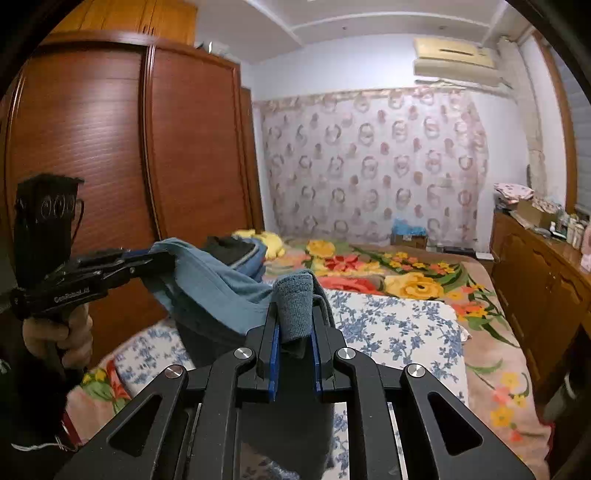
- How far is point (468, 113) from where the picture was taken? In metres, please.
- 1.345 metres
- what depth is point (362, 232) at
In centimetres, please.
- 228.9 centimetres
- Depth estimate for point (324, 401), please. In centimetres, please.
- 6.8 centimetres
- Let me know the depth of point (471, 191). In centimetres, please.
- 161.6 centimetres
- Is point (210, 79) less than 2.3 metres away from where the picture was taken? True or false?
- True
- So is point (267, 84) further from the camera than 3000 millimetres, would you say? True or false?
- False
